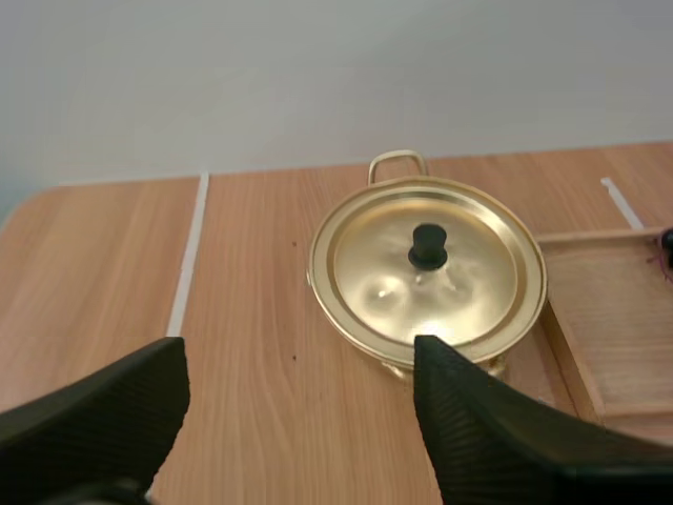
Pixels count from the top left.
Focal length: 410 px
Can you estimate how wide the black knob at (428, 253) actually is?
2.0 cm
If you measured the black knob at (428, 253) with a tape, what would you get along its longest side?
3.2 cm
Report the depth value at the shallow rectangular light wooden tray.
33.7 cm
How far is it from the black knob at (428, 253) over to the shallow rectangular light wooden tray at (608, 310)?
17.8 cm
